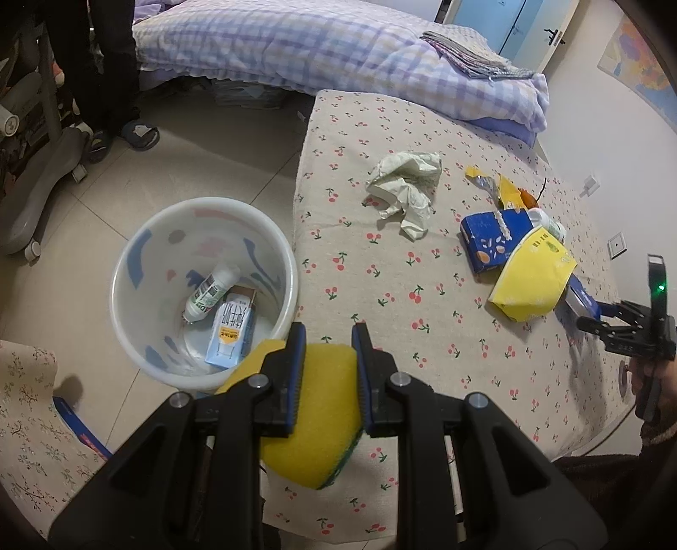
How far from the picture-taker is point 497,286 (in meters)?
0.22

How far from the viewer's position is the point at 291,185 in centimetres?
67.5

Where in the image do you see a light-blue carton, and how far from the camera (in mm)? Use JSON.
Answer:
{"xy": [232, 329], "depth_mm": 324}

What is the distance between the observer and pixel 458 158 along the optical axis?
1.119ft

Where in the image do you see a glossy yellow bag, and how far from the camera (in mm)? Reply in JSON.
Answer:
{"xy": [532, 279], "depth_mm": 200}

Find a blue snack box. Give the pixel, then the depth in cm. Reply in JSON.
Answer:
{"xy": [493, 238], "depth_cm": 23.2}

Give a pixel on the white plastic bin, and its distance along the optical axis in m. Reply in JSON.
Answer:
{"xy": [127, 270], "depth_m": 0.204}

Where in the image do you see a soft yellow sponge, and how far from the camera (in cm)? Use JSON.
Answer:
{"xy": [315, 422], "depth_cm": 7.7}

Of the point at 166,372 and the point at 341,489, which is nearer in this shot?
the point at 341,489

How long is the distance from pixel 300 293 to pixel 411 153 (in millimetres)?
178

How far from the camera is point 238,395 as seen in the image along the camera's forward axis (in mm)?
70

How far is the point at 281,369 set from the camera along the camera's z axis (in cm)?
8.6

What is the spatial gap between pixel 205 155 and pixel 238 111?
0.27m

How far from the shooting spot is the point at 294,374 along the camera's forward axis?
8.4 centimetres

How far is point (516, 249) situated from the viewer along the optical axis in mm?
221

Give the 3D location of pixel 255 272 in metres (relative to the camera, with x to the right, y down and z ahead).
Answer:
(-0.099, 0.008, 0.343)

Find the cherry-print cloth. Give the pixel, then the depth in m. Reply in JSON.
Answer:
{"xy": [381, 287], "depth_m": 0.222}

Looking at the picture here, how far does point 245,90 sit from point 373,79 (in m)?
0.57

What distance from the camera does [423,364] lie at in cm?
19.4

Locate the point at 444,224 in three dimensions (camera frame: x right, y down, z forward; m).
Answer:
(0.130, -0.047, 0.268)

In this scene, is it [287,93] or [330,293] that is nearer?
[330,293]

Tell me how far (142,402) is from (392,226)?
0.56 m

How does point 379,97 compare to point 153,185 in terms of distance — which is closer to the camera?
point 379,97
